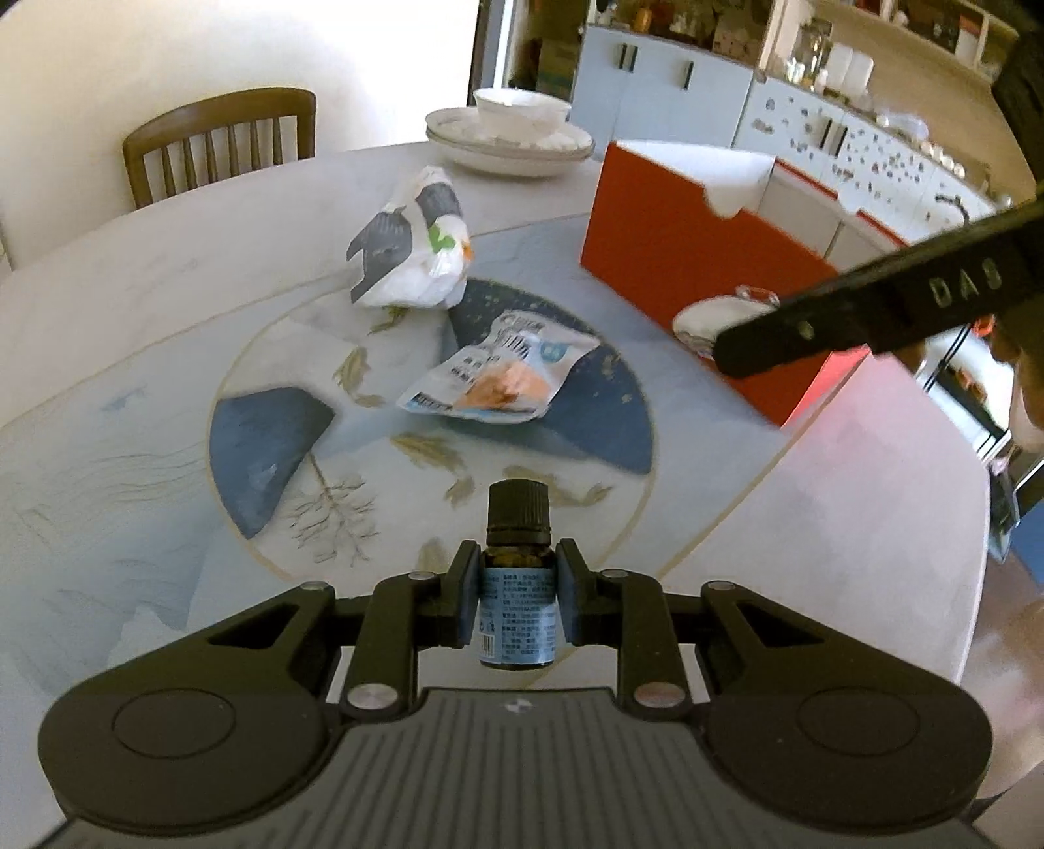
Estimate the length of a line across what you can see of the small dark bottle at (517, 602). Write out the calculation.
Physical span ~ 5.6 cm
Edge pixels: (517, 479), (517, 669)
Apparent span = 669 - 479 = 190 px
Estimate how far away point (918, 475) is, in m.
0.28
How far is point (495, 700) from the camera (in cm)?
6.1
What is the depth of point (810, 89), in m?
1.36
